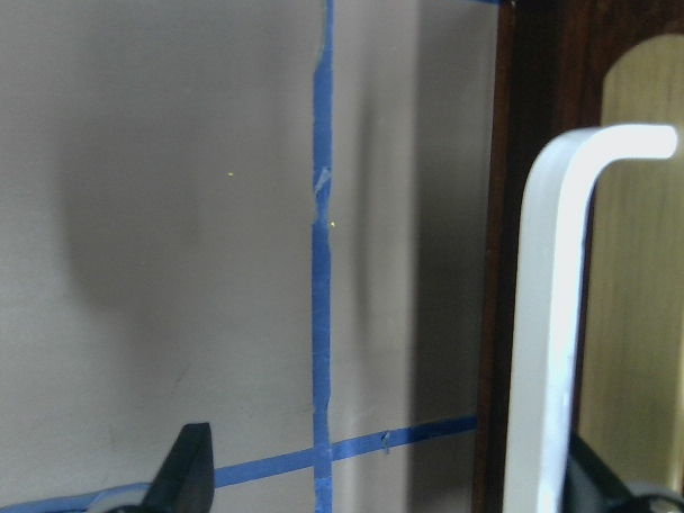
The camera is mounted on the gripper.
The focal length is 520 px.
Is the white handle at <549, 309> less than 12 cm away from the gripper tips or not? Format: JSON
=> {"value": true}
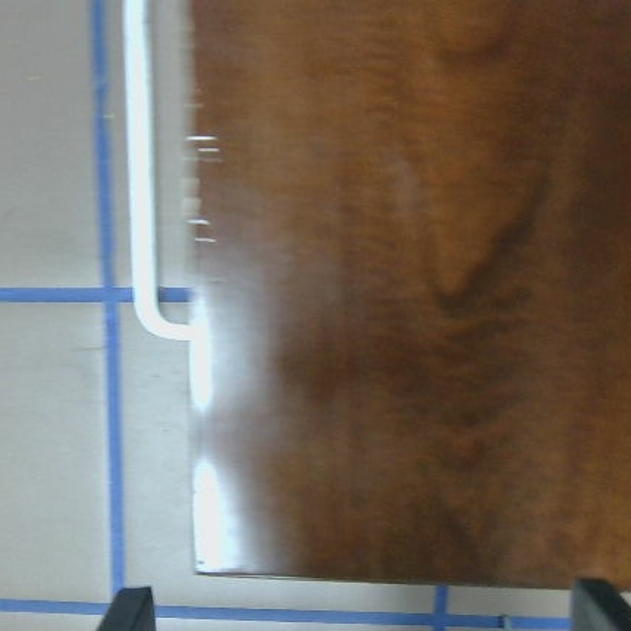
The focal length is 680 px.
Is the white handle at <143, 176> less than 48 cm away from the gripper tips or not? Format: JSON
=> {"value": true}
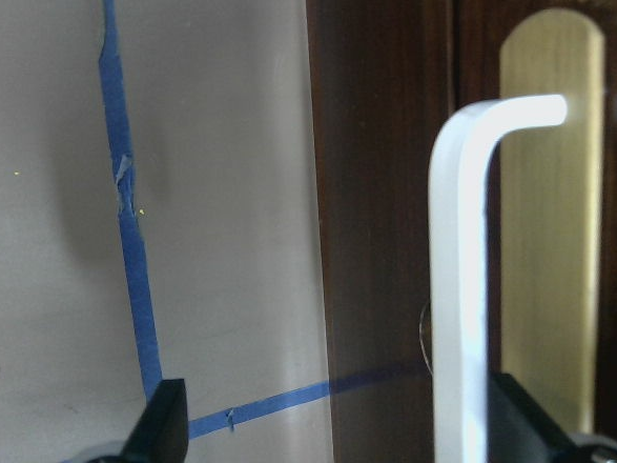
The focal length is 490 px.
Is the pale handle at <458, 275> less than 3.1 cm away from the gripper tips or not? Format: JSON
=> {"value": false}
